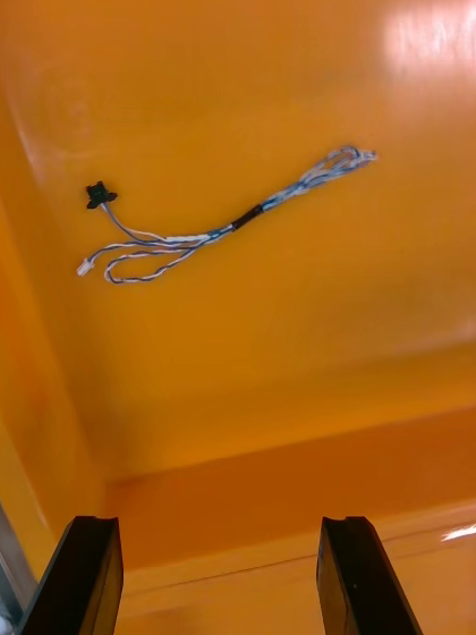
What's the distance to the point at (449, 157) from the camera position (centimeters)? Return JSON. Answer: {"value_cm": 23.1}
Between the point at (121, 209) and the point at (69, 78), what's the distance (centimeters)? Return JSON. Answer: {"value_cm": 6.2}
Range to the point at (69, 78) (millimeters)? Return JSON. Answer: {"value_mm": 198}
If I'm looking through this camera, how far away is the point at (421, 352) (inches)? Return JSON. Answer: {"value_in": 10.7}
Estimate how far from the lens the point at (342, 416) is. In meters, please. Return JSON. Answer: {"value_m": 0.281}
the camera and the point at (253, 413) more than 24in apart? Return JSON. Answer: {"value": false}
